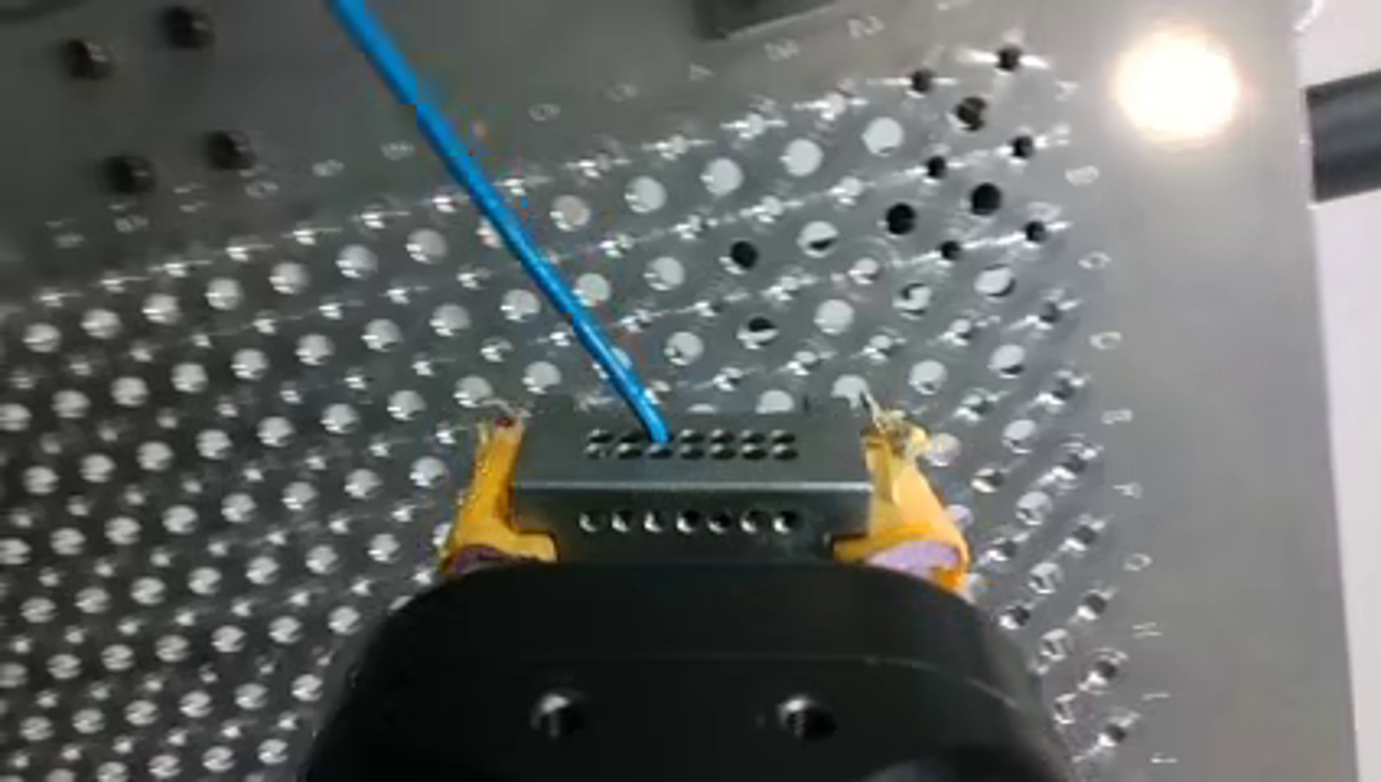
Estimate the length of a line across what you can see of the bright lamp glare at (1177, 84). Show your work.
Actual span ≈ 2.9 cm
Opposite edges: (1115, 84), (1239, 84)
Span in the image = 1239 - 1115 = 124 px
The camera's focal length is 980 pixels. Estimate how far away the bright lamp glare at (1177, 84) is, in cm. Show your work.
Depth = focal length × actual span / span in the image = 980 × 2.9 / 124 = 22.9 cm
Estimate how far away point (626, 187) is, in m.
0.25
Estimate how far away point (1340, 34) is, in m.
0.25
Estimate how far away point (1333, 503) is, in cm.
26.6
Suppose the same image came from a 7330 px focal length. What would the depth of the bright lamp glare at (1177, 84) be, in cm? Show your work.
Depth = focal length × actual span / span in the image = 7330 × 2.9 / 124 = 171.4 cm
